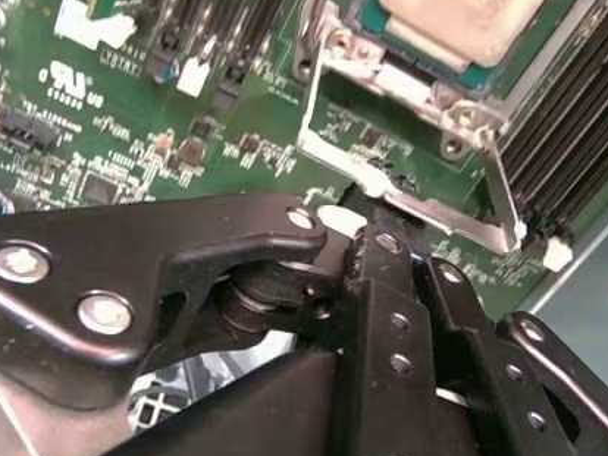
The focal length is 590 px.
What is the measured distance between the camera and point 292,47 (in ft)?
0.596

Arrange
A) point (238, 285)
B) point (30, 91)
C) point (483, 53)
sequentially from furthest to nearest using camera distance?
point (30, 91)
point (483, 53)
point (238, 285)

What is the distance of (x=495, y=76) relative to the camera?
0.592 ft

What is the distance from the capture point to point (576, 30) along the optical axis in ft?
0.571

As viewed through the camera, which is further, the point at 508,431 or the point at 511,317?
the point at 511,317

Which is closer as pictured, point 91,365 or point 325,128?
point 91,365

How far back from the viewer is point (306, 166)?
0.664ft

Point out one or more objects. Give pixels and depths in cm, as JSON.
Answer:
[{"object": "locking lever", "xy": [502, 189], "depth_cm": 18.5}]

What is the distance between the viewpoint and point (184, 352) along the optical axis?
105 mm

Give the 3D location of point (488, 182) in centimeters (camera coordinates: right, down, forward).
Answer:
(6.3, -1.5, 19.5)

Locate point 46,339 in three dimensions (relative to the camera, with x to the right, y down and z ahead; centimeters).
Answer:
(-2.8, 1.2, 6.4)

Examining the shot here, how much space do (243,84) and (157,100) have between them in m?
0.029

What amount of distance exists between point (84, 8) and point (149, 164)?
53 mm

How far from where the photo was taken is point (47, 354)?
65 millimetres

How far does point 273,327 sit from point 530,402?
0.048m

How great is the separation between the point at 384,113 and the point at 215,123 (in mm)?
56

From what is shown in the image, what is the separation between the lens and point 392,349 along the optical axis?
8.3cm

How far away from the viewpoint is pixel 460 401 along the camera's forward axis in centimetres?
9.1
